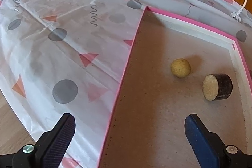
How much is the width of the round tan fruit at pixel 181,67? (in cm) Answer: Looks like 2.6 centimeters.
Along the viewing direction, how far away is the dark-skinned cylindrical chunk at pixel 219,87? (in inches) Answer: It's 6.9 inches away.
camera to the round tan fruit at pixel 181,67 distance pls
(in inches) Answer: The camera is 7.9 inches from the round tan fruit at pixel 181,67.
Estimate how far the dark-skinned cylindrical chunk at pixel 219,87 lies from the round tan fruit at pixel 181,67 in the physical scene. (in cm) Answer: Just about 5.5 centimeters.
